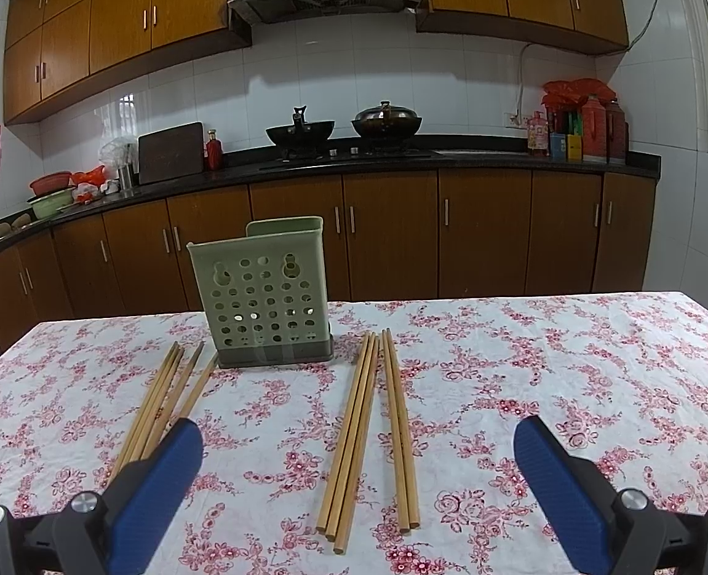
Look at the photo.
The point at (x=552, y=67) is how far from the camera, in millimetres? 1704 millimetres
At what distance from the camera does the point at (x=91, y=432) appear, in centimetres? 29.0 centimetres
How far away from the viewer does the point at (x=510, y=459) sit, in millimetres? 250 millimetres
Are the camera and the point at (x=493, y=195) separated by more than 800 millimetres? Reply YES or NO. YES
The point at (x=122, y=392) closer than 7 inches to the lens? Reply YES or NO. NO
